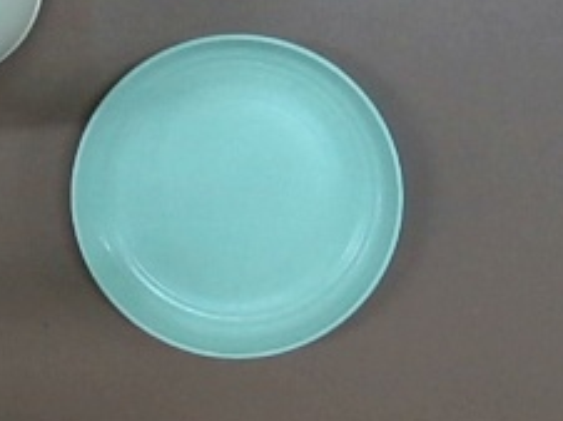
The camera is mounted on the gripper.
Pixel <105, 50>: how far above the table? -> 0.0 cm
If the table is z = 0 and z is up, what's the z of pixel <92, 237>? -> 1.8 cm
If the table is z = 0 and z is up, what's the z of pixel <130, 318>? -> 1.9 cm
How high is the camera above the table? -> 58.7 cm
